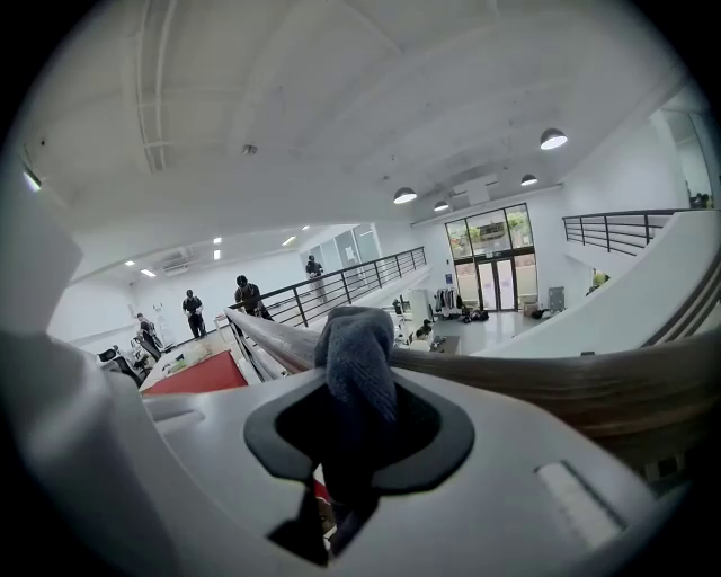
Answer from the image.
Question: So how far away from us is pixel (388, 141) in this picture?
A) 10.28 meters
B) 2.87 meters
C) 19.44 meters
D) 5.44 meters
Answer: B)

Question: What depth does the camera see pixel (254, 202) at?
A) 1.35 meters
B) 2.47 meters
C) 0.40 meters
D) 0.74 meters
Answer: B)

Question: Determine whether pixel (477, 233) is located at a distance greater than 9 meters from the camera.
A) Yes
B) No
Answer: B)

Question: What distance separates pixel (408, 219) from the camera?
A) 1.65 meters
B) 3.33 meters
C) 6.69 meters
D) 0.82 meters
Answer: C)

